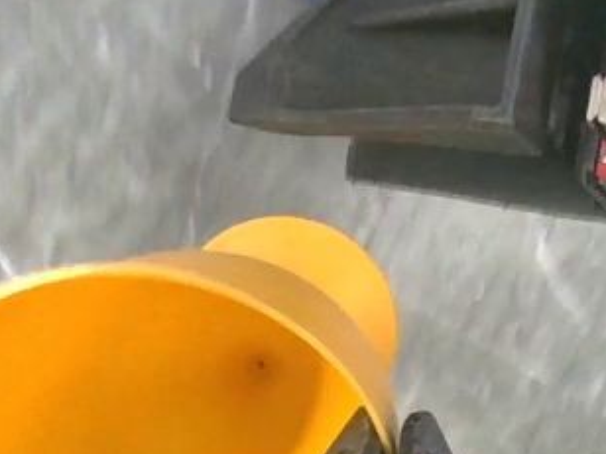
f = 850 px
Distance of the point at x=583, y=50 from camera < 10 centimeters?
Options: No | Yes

No

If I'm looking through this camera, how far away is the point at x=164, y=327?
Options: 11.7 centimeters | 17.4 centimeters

17.4 centimeters

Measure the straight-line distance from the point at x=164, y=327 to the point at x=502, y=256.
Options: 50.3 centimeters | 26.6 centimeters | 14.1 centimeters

26.6 centimeters

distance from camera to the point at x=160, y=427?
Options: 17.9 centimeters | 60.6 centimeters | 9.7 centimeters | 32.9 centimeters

17.9 centimeters

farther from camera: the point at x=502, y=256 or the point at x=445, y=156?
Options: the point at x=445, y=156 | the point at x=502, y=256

the point at x=502, y=256

